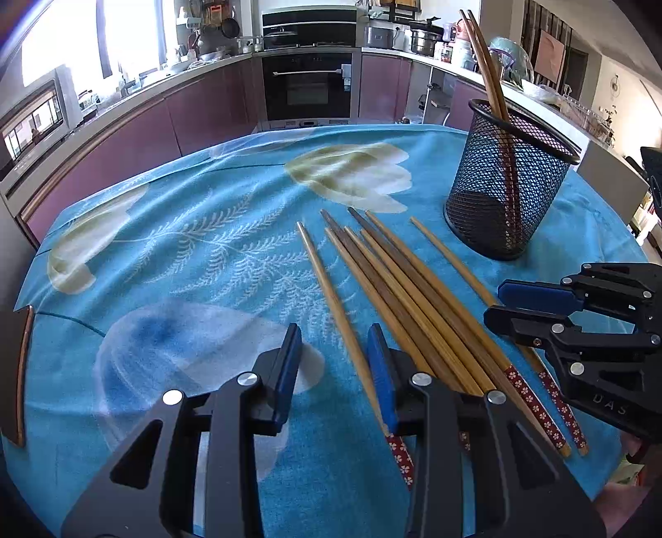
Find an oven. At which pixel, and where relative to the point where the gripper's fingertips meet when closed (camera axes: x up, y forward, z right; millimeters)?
(308, 87), offset (1579, 1655, -209)

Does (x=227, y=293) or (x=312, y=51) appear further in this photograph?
(x=312, y=51)

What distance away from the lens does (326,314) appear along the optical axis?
5.42 inches

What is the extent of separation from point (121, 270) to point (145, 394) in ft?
0.347

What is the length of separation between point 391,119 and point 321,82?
0.731 meters

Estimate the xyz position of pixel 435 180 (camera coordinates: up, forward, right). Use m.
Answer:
(0.086, 0.227, 0.101)

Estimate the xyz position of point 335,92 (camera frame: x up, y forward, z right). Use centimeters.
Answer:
(151.4, 183.1, 2.1)

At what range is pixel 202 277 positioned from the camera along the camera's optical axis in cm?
15.0

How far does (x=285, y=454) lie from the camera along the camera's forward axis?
9.0 cm

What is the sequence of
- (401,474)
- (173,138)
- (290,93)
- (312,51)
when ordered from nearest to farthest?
(401,474) → (173,138) → (312,51) → (290,93)

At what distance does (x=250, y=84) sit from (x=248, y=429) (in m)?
2.326

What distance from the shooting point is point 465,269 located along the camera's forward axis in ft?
0.514

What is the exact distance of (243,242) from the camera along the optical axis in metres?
0.169

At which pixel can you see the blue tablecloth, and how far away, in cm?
[186, 248], 16.5 cm

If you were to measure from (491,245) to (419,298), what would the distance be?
76 mm

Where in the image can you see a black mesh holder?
[509, 199]

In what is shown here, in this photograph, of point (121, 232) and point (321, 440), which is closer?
point (321, 440)

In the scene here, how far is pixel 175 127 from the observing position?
0.777 metres

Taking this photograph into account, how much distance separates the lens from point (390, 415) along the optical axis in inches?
2.72

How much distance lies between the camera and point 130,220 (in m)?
0.184
